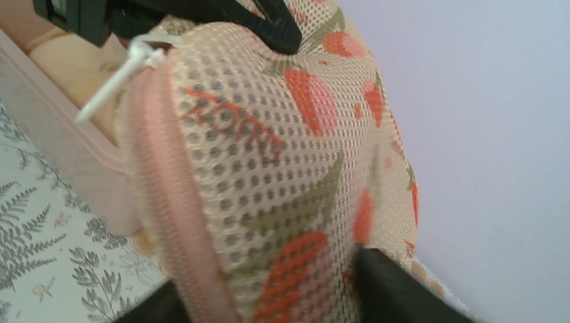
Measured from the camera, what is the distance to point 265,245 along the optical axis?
6.1cm

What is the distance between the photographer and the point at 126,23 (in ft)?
0.38

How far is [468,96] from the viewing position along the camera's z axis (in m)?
0.44

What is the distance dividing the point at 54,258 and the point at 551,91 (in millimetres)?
618

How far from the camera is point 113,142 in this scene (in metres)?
0.28

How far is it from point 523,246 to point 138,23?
0.56 metres

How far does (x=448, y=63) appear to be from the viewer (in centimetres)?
44.8

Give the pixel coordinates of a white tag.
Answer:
(114, 81)

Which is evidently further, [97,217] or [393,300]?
[97,217]

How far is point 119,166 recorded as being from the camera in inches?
8.58

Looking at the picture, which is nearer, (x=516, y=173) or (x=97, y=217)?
(x=97, y=217)

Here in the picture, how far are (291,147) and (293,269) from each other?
27 mm

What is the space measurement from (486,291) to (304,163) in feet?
1.87

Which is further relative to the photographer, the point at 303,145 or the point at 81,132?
the point at 81,132

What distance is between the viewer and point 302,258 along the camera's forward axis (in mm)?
66

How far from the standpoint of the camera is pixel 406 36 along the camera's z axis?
47.7 centimetres

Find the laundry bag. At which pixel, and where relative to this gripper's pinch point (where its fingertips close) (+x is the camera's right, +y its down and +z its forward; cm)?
(282, 168), offset (-0.3, -3.3, -3.1)

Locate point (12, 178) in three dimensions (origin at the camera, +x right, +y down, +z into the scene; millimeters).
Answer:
(-304, 16, 317)

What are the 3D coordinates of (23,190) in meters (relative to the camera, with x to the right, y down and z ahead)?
(-0.288, 0.028, 0.313)
